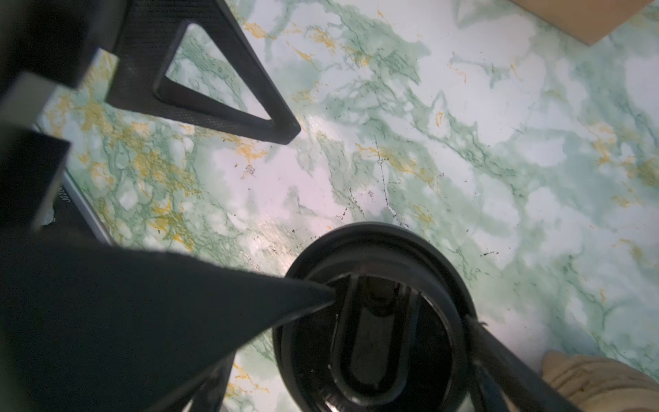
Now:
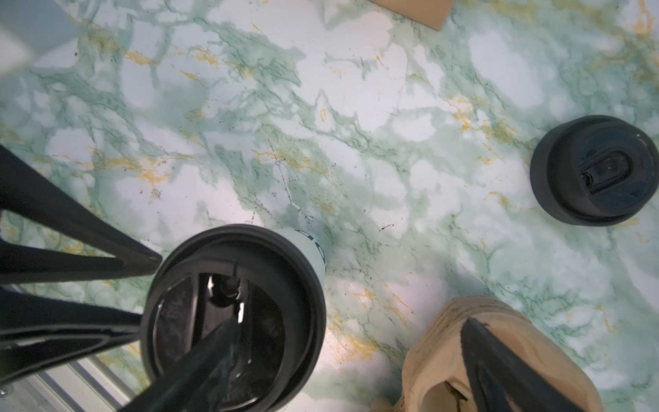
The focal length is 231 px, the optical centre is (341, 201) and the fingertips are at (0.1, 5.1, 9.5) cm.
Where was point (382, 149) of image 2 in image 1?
[499, 168]
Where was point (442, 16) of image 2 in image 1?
[604, 32]
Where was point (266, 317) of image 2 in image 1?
[428, 339]
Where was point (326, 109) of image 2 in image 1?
[443, 113]
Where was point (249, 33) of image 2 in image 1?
[372, 20]
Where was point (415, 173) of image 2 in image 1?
[533, 201]
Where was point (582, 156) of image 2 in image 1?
out of view
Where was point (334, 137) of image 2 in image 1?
[447, 145]
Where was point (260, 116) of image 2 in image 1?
[370, 109]
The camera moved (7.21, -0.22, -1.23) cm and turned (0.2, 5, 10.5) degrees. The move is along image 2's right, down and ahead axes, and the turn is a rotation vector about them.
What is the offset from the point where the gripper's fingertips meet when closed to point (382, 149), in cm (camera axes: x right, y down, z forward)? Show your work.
Match in image 1: (499, 168)
Lens distortion: small
Without the rotation = (499, 168) rotated by (-0.2, -5, -10.5) degrees = (463, 146)
Parallax in x = 463 - 382 = 81 px
Pixels from centre = 463 - 341 = 122 px
Depth = (focal length * move right - pixels from centre * move ahead) / parallax = (231 * 7.21 - 122 * (-1.23)) / 81 = (1665.51 - (-150.06)) / 81 = 1815.57 / 81 = 22.4 cm
Right of the camera ~ 3.9 cm
Down from the camera ~ -4.7 cm
From the fingertips = (right, down, depth) - fingertips = (3.9, -4.7, 22.4) - (0.1, 5.1, 9.5) = (3.8, -9.8, 12.9) cm
Between the fingers? no
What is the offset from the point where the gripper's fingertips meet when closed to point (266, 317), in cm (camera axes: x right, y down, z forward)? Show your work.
Match in image 1: (428, 339)
Lens distortion: small
Without the rotation = (428, 339) rotated by (-0.2, -5, -10.5) degrees = (429, 320)
Parallax in x = 429 - 266 = 163 px
Pixels from centre = 429 - 341 = 88 px
Depth = (focal length * move right - pixels from centre * move ahead) / parallax = (231 * 7.21 - 88 * (-1.23)) / 163 = (1665.51 - (-108.24)) / 163 = 1773.75 / 163 = 10.9 cm
Right of the camera ~ -3.6 cm
Down from the camera ~ 5.1 cm
From the fingertips = (right, down, depth) - fingertips = (-3.6, 5.1, 10.9) - (0.1, 5.1, 9.5) = (-3.7, 0.0, 1.4) cm
Between the fingers? maybe
